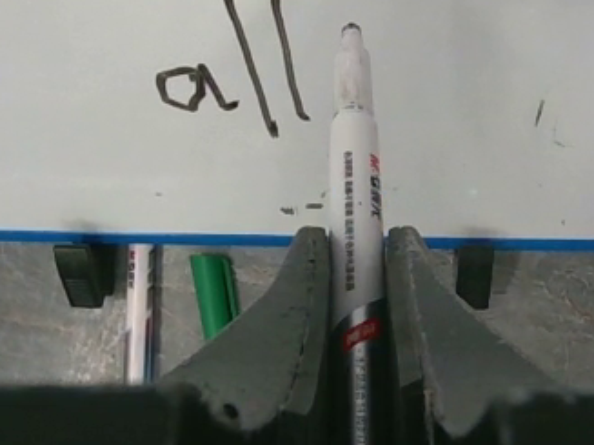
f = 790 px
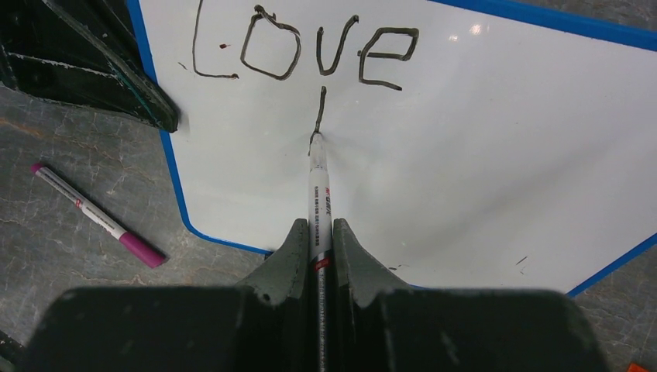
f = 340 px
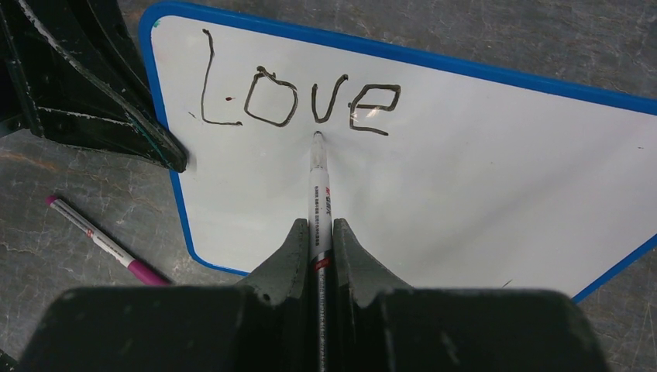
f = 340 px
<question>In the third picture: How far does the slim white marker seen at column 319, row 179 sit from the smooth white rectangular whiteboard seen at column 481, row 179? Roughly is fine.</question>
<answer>The smooth white rectangular whiteboard seen at column 481, row 179 and the slim white marker seen at column 319, row 179 are 4 inches apart.</answer>
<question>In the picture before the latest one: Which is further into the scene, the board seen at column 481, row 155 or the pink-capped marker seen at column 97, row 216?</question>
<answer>Of the board seen at column 481, row 155 and the pink-capped marker seen at column 97, row 216, the camera is farther from the pink-capped marker.</answer>
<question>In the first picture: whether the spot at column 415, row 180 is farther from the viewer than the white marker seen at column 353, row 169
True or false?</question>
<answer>True</answer>
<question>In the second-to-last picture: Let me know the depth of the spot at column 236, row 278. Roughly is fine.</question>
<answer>The image puts the spot at column 236, row 278 at a depth of 12 inches.</answer>
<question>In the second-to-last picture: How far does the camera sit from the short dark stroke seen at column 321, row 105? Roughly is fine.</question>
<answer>The image puts the short dark stroke seen at column 321, row 105 at a depth of 7 inches.</answer>
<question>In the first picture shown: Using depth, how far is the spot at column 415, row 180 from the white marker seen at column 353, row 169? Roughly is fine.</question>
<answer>A straight line from the spot at column 415, row 180 to the white marker seen at column 353, row 169 would be 5 inches long.</answer>
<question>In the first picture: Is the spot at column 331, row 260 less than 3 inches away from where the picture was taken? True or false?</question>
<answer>False</answer>
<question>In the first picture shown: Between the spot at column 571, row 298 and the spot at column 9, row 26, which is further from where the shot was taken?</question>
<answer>Between the spot at column 9, row 26 and the spot at column 571, row 298, the greater distance from the camera belongs to the spot at column 571, row 298.</answer>
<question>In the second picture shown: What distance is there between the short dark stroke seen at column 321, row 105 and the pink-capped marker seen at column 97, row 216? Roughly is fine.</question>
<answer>The Euclidean distance from the short dark stroke seen at column 321, row 105 to the pink-capped marker seen at column 97, row 216 measures 9 inches.</answer>
